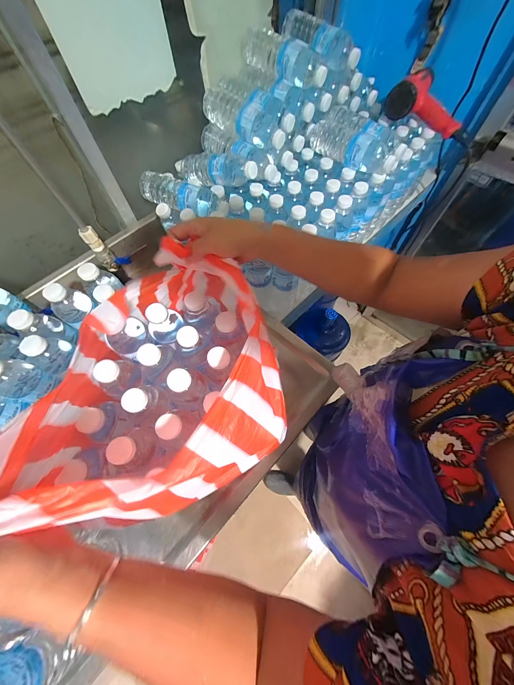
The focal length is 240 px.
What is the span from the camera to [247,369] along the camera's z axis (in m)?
0.278

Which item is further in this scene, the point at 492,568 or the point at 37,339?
the point at 37,339

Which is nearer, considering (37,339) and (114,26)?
(37,339)

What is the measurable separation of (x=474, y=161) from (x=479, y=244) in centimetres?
108.4

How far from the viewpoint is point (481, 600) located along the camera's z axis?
0.441 feet

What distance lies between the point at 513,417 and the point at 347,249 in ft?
0.845

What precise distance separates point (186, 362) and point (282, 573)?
126.7cm

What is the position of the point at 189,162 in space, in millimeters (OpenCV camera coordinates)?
(-163, -437, 589)

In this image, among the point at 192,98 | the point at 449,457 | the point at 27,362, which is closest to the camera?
the point at 449,457

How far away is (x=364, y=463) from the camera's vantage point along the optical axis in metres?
0.246

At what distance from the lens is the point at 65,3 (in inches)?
14.32

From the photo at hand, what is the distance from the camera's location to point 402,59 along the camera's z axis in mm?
764

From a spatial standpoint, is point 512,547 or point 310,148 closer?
point 512,547

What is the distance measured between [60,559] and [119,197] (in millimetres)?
664

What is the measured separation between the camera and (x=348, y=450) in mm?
281

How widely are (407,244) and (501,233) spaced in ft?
2.977

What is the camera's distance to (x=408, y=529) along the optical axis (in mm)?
181

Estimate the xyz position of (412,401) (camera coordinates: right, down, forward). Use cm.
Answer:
(15.6, 5.9, 24.4)

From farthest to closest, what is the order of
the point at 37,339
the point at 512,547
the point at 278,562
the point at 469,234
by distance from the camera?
the point at 469,234 → the point at 278,562 → the point at 37,339 → the point at 512,547

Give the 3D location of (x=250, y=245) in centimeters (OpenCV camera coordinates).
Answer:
(-0.9, -12.7, 31.8)

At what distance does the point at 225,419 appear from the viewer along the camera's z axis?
0.249 metres

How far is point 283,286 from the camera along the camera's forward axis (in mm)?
539

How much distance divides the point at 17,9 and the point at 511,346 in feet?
2.337
